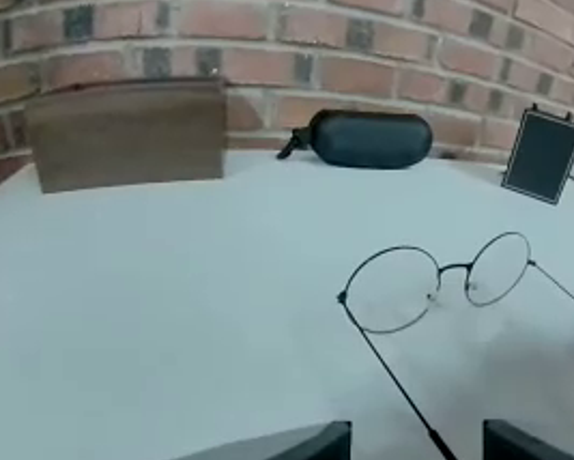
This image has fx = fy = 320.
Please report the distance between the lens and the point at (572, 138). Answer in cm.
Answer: 30.0
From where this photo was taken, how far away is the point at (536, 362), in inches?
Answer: 5.4
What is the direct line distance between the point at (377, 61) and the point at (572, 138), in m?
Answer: 0.294
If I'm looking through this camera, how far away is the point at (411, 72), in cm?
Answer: 44.8
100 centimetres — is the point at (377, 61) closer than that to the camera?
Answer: yes
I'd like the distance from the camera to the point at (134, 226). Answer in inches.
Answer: 11.3
